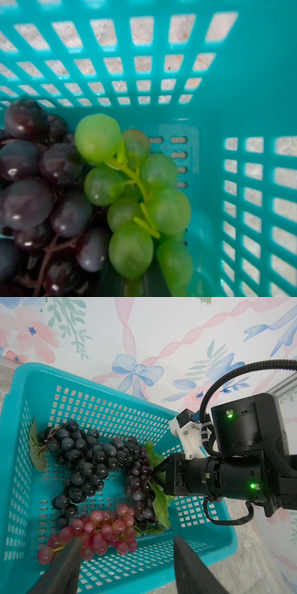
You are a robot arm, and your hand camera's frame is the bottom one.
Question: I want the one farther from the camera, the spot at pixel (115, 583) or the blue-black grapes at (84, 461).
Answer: the blue-black grapes at (84, 461)

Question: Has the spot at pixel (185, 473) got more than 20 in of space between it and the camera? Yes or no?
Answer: no

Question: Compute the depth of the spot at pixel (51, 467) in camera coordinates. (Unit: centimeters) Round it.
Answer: 25 cm

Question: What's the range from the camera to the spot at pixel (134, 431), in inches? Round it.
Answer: 14 in

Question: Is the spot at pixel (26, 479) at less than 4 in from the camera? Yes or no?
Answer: no

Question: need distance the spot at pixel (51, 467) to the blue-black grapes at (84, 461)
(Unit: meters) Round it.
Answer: 0.08 m

